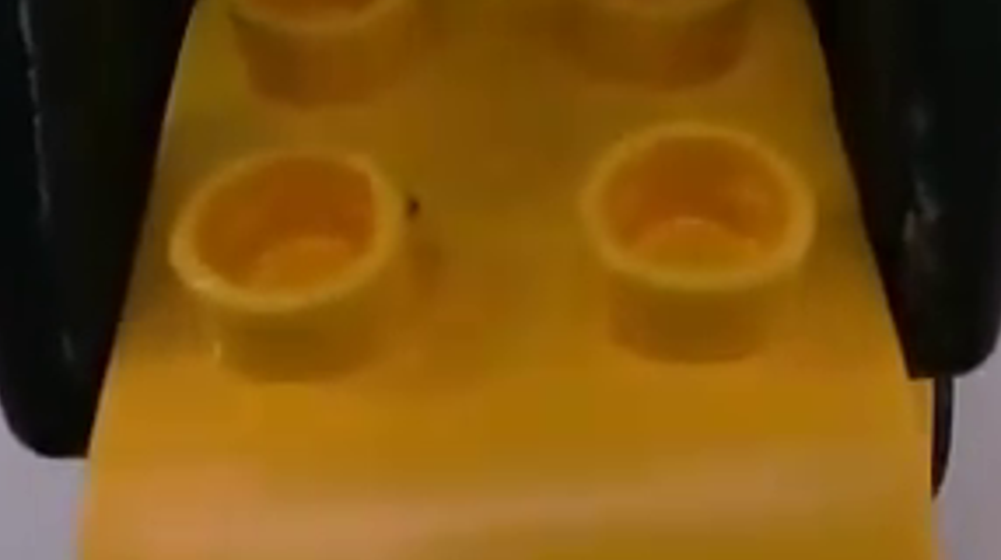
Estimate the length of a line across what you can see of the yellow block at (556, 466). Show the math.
Real size ≈ 3.6 cm
Edges: (93, 484), (926, 452)
Size in the image = √((926 − 93)² + (484 − 452)²) = 834 px
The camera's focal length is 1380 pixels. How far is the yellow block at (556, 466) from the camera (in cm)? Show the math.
Depth = focal length × real size / size in the image = 1380 × 3.6 / 834 = 6.0 cm
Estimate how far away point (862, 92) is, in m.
0.062
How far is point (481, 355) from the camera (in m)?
0.062
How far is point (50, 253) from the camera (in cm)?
5.9
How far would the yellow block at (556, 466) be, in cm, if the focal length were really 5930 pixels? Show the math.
Depth = focal length × real size / size in the image = 5930 × 3.6 / 834 = 25.6 cm
